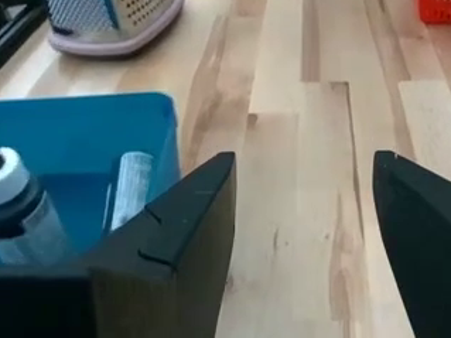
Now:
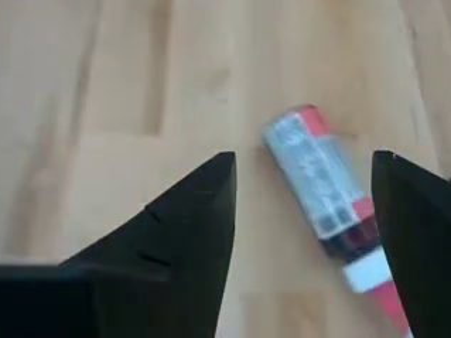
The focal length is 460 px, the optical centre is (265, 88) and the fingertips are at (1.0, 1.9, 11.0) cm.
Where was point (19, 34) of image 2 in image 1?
[301, 160]
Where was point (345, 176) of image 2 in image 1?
out of view
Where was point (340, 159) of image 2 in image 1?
out of view
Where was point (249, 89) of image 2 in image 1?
out of view
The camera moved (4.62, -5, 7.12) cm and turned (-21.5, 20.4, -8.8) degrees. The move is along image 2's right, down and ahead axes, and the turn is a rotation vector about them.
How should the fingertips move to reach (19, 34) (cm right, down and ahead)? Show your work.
Match in image 1: (301, 160)
Lens distortion: small
Corrected for the turn = (301, 160) rotated by (21.5, -20.4, 8.8) degrees = (134, -25)
Shift in x = 134 − 19 = 115 px
Pixels from centre = 134 − 265 = -131 px
Depth = (focal length × move right − pixels from centre × move ahead) / shift = (460 × 4.62 − (-131) × 7.12) / 115 = (2125.2 − (-932.72)) / 115 = 3057.92 / 115 = 26.6 cm
Right of the camera ≈ -14.4 cm
Down from the camera ≈ -3.1 cm
Offset = (right, down, depth) − fingertips = (-14.4, -3.1, 26.6) − (1.0, 1.9, 11.0) = (-15.4, -5.0, 15.6) cm
Would the fingertips close on that exact spot? no
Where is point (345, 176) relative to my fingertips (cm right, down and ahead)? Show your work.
Match in image 1: out of view, so can't triangulate
Depth by eye ≈ 23.4 cm
Right of the camera = (x − centre x) × depth / focal length = (345 − 265) × 23.4 / 460 = 4.1 cm
Down from the camera = (y − centre y) × depth / focal length = (176 − 88) × 23.4 / 460 = 4.5 cm
Offset = (right, down, depth) − fingertips = (4.1, 4.5, 23.4) − (1.0, 1.9, 11.0) = (3.1, 2.6, 12.4) cm
Would the fingertips close on that exact spot? no
